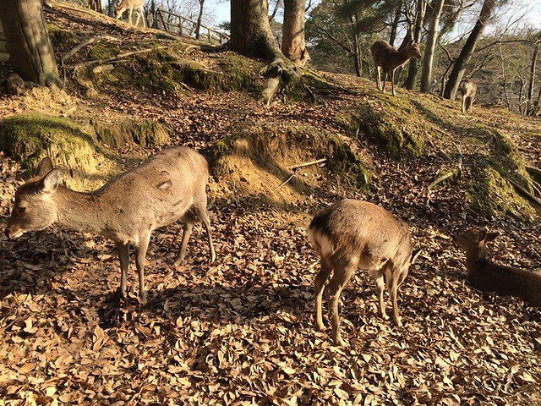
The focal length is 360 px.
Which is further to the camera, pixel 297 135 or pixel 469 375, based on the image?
pixel 297 135

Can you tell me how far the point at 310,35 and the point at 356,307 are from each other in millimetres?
29183

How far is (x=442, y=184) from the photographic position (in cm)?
970

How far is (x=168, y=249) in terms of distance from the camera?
6.19 metres

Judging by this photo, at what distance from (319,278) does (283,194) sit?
377 cm

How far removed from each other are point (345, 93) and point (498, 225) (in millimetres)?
6137

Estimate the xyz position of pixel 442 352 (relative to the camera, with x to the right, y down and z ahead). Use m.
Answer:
(2.42, 2.10, 5.13)

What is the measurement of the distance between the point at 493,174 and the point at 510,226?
1.91m

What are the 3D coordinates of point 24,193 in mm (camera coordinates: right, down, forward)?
(-2618, -104, 3879)

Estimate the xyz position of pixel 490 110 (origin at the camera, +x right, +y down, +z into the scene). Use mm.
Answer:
(11518, -4842, 19031)

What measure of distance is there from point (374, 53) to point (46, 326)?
1429 centimetres

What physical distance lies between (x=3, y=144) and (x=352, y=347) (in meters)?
6.38

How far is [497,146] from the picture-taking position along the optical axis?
12.1m

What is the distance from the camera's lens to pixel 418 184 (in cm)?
959

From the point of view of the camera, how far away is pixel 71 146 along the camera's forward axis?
6.38 meters

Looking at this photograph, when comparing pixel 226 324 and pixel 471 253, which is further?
pixel 471 253

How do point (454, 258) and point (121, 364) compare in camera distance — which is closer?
point (121, 364)

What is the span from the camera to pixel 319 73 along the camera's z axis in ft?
47.1

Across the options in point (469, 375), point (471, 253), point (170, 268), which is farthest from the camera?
point (471, 253)

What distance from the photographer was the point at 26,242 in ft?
17.7

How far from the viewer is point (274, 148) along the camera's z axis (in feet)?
28.7

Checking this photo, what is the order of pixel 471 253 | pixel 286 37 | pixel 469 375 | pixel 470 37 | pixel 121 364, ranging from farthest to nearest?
pixel 470 37 > pixel 286 37 > pixel 471 253 > pixel 469 375 > pixel 121 364

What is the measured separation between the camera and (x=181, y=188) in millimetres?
5105
